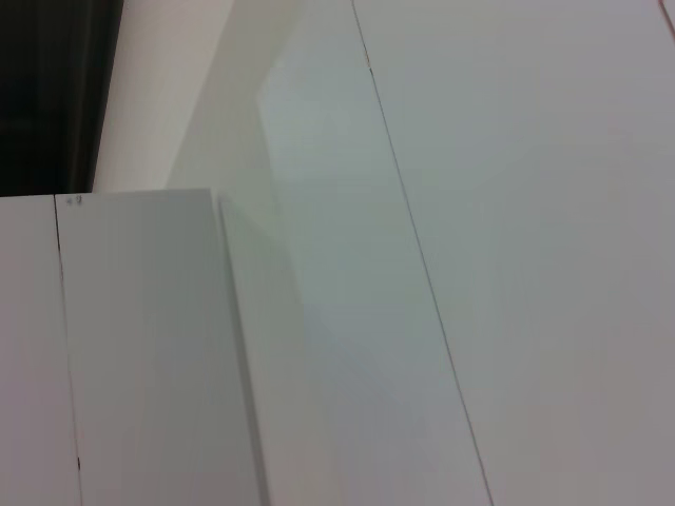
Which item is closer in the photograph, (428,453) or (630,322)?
(630,322)

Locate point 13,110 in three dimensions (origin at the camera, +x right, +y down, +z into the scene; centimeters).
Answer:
(-200.2, -87.6, 389.4)

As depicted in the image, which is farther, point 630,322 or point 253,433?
point 253,433

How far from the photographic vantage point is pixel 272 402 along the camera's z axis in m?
1.29

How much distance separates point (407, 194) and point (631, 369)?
0.37 metres

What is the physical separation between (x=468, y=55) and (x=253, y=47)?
705mm

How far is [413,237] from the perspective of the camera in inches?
31.47

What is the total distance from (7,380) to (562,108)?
3.927ft

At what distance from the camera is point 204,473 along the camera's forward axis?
1.35m

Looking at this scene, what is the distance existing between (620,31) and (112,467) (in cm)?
121.3

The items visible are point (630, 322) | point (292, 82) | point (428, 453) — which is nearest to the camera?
point (630, 322)

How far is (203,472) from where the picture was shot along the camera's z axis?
4.434ft

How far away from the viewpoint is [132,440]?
1334 millimetres

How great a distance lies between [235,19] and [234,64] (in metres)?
0.09

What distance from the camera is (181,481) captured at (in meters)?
1.33

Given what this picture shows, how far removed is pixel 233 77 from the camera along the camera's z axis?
1.40 meters

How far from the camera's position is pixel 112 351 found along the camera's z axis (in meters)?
1.38

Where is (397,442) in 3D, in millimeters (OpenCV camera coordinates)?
(71, 253, 865)

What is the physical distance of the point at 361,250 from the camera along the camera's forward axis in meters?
0.93

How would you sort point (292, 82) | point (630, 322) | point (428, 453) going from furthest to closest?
point (292, 82) > point (428, 453) > point (630, 322)

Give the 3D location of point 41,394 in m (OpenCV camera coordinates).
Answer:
(-0.616, 0.284, 1.310)

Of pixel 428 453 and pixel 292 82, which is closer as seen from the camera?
pixel 428 453

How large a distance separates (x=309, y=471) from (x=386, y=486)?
0.28 m
